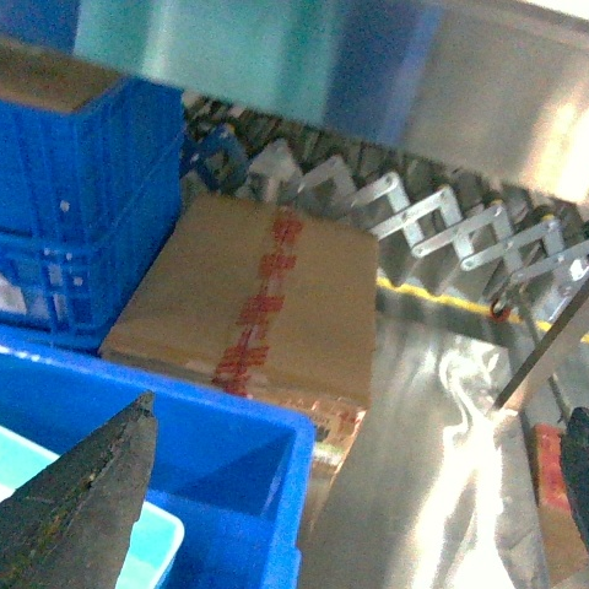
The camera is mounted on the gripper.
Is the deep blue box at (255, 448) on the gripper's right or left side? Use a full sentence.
The lateral correction needed for the deep blue box at (255, 448) is to the left.

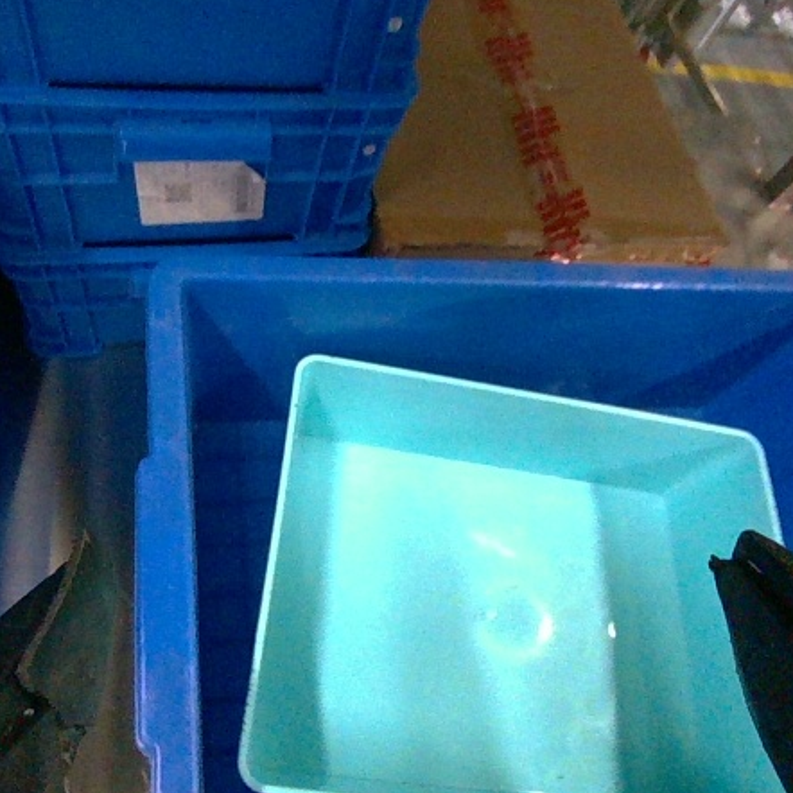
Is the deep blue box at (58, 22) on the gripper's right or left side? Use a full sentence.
The lateral correction needed for the deep blue box at (58, 22) is to the left.

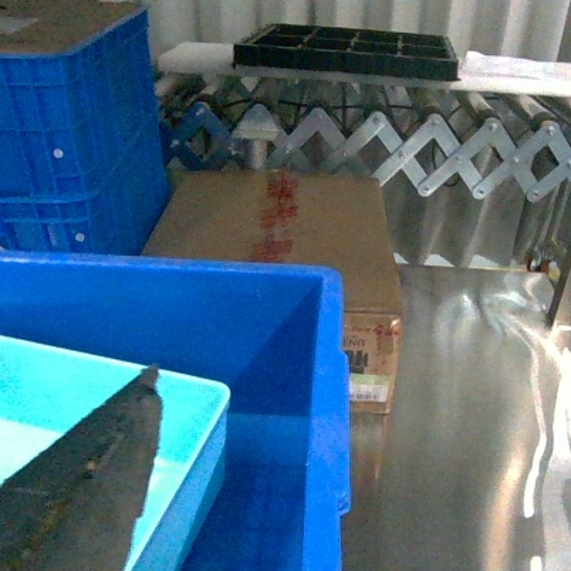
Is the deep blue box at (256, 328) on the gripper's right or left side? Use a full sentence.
The lateral correction needed for the deep blue box at (256, 328) is to the left.

